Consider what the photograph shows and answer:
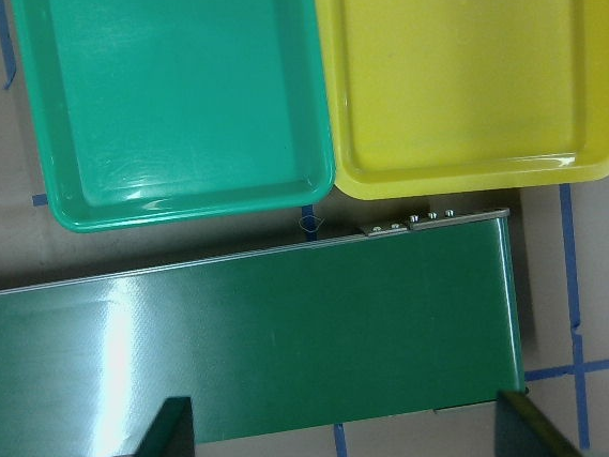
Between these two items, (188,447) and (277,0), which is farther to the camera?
(277,0)

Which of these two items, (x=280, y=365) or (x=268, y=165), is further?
(x=268, y=165)

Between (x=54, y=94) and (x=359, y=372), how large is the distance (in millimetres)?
353

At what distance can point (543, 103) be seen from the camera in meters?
0.45

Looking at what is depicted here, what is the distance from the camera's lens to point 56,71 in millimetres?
434

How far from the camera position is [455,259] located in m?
0.40

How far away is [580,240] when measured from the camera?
0.46 meters

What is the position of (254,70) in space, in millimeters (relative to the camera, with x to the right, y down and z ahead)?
(-44, -140, 438)

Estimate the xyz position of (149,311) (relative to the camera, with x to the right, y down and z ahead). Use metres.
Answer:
(-0.124, 0.067, 0.398)

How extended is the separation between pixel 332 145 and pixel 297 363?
0.18 metres

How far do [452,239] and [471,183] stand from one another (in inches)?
2.52

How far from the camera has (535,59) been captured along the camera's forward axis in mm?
440

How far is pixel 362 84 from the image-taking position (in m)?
0.44

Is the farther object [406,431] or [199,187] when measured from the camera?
[406,431]

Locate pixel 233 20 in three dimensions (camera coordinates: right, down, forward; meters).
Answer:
(-0.061, -0.181, 0.433)

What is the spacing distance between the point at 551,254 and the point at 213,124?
0.33 metres

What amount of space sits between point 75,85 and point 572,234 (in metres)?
0.47

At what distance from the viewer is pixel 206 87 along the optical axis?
17.32 inches

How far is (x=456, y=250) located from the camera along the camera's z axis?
1.293 feet

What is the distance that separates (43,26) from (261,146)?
0.698ft

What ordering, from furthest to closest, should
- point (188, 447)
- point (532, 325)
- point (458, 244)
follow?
1. point (532, 325)
2. point (458, 244)
3. point (188, 447)

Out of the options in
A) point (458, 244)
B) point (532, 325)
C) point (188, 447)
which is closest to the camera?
point (188, 447)

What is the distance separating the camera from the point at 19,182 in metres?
0.45
